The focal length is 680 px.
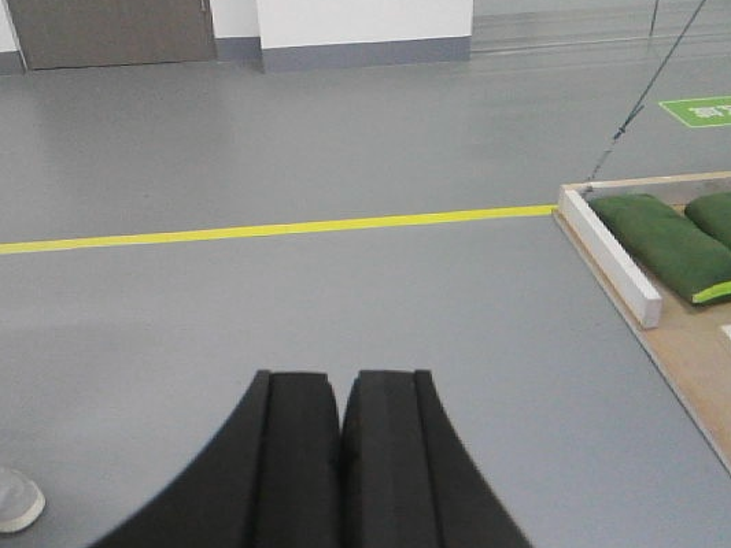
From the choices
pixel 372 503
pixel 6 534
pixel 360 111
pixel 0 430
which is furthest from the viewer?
pixel 360 111

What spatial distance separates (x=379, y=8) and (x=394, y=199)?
4.297ft

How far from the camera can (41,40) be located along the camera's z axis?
3.108m

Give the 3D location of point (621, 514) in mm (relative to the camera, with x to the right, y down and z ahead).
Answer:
(408, 383, 1119)

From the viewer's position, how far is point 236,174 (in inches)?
86.19

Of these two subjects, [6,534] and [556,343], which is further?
[556,343]

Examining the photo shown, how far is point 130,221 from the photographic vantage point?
77.24 inches

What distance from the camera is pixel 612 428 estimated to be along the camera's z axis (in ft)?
4.156

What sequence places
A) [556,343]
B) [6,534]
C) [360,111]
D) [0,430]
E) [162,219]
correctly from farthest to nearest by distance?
[360,111], [162,219], [556,343], [0,430], [6,534]

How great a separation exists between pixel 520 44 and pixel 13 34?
2368 mm

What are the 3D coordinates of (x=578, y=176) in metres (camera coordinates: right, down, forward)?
(0.650, -0.301, 2.093)

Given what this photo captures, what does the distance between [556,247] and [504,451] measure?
705mm

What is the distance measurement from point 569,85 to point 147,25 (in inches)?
75.60

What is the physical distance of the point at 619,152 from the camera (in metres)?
2.237

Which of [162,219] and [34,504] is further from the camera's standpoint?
[162,219]

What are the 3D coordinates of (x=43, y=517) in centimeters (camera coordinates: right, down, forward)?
(-53.8, 40.6, 114.4)

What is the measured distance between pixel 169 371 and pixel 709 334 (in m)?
1.127

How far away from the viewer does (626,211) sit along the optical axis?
1.722 m

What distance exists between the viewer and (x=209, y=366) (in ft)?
4.700

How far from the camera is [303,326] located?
153.3cm

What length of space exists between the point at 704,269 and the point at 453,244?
585 millimetres

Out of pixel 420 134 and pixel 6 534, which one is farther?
pixel 420 134

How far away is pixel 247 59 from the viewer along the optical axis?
125.98 inches
